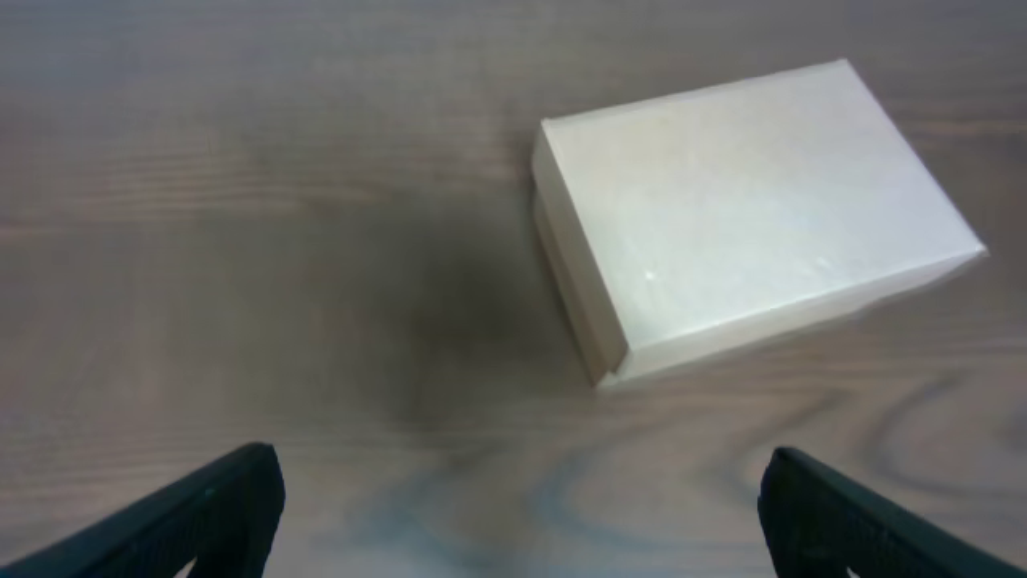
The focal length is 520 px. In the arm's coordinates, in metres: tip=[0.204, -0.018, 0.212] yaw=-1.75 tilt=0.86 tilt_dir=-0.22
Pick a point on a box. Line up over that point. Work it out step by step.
Box: pixel (746, 211)
Going straight down, the gripper lands at: (495, 501)
Error right in the image ≈ 0.122 m
Error up in the image ≈ 0.135 m
Image right, in the arm's axes = (cos(yaw), sin(yaw)) = (cos(-1.75), sin(-1.75)) = (-0.178, -0.984)
Image up, in the arm's axes = (-sin(yaw), cos(yaw)) = (0.984, -0.178)
Move = error right · image right + error up · image up = 0.122 · (-0.178, -0.984) + 0.135 · (0.984, -0.178) = (0.111, -0.144) m
Target = tip + move = (0.204, -0.018) + (0.111, -0.144) = (0.315, -0.162) m
Distance to move = √(0.111² + (-0.144)²) = 0.182 m
Lined up already (within 0.02 m)? 0.182 ≥ 0.02, so no
